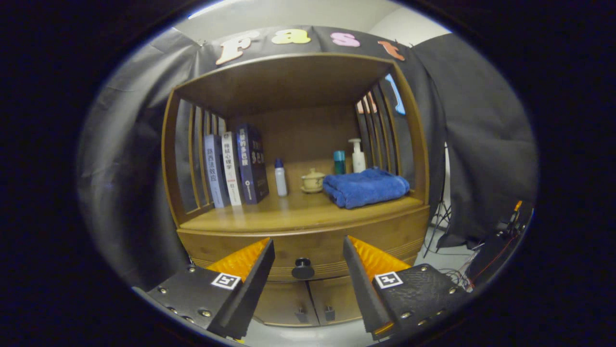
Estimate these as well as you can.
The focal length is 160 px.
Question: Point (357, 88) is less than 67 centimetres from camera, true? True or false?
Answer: True

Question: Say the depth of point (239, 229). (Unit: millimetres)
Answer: 253 millimetres

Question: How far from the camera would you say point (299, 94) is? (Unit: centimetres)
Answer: 44.6 centimetres

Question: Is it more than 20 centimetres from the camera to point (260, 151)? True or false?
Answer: True

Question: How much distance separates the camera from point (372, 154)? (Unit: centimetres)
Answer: 50.6 centimetres

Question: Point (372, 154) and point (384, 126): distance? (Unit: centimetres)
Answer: 13.7 centimetres

